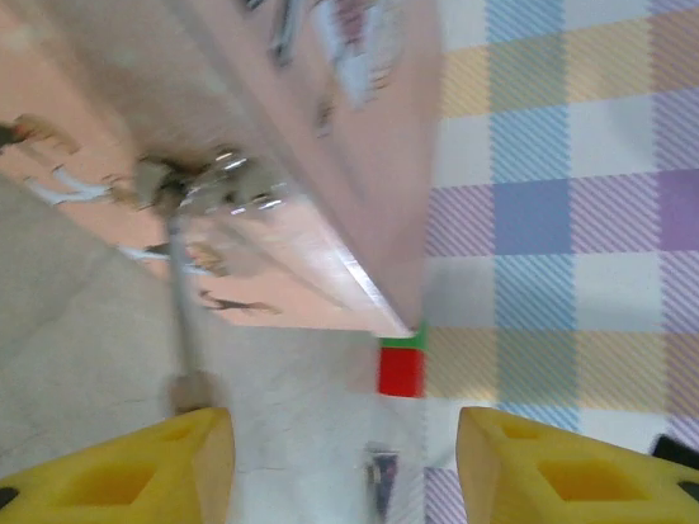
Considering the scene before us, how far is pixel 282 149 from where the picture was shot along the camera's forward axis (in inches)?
4.12

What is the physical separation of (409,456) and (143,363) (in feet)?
1.29

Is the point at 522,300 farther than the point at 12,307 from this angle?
Yes

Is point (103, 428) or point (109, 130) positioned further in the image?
point (103, 428)

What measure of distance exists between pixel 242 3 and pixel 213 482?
0.09m

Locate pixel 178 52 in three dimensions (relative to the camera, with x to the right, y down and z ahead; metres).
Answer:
(-0.028, -0.035, 0.080)

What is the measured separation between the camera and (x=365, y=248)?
0.15 m

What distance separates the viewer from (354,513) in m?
0.37

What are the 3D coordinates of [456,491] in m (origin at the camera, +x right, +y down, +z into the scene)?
(0.132, 0.285, 0.626)

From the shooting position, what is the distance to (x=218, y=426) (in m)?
0.08

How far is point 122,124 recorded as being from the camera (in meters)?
0.10

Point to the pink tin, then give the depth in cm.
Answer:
(322, 93), 12.4 cm

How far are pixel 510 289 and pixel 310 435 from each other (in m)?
0.38

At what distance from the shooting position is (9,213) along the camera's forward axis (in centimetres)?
13.4

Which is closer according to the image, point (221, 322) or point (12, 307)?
point (12, 307)

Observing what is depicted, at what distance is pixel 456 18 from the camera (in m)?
0.63

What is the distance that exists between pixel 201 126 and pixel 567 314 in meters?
0.57

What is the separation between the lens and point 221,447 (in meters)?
0.08
